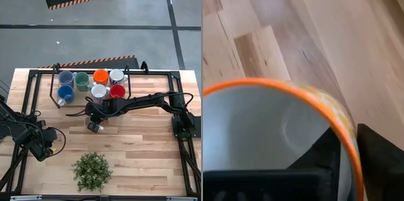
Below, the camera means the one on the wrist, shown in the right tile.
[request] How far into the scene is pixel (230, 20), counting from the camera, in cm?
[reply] approx. 22 cm
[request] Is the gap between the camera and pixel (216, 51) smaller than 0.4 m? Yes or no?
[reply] yes
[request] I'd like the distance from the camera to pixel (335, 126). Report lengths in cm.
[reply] approx. 7 cm
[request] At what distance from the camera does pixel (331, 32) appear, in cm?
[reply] approx. 19 cm
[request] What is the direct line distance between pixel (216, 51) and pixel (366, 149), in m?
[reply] approx. 0.20 m
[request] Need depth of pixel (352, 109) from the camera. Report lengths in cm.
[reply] approx. 18 cm
